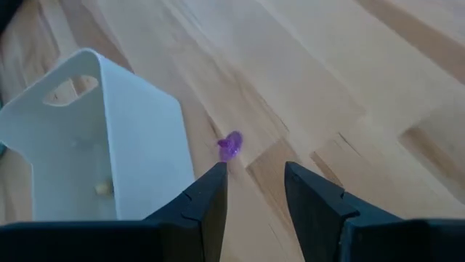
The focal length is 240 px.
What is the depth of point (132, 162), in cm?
13.7
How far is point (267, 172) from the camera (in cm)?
17.2
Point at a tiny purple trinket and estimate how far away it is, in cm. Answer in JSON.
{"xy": [229, 144], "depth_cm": 18.9}
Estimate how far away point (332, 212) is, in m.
0.06
